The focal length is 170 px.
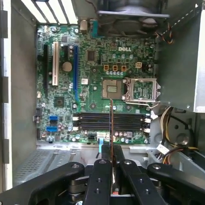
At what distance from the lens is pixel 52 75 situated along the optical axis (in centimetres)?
34.5

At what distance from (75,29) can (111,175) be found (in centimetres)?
31.9

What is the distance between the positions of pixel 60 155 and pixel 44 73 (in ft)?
0.561

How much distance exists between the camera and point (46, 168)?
281 mm

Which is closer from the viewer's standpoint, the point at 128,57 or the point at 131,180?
the point at 131,180

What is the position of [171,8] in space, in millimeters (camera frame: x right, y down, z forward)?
(98, -133, 240)

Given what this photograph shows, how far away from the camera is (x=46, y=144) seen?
0.374 m

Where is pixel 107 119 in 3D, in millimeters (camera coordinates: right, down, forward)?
(11, 36, 359)

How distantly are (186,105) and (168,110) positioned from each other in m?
0.119

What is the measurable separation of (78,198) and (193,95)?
7.65 inches

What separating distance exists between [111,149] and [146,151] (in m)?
0.241

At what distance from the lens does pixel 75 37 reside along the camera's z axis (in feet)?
1.141

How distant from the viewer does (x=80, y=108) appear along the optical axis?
0.361 m

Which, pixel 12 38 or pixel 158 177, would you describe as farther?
pixel 12 38

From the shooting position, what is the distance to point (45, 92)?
0.352 m

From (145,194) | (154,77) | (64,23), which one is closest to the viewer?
(145,194)

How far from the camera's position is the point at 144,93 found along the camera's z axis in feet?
1.194

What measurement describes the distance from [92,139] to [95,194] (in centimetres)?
28.3

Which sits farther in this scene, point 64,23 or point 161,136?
point 161,136

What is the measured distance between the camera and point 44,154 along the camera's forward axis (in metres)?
0.344

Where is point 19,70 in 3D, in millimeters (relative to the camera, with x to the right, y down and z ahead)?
(-139, -54, 281)

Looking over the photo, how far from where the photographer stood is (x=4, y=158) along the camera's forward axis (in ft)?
0.680

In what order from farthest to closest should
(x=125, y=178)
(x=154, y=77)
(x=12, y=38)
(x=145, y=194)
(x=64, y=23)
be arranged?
1. (x=154, y=77)
2. (x=64, y=23)
3. (x=12, y=38)
4. (x=125, y=178)
5. (x=145, y=194)
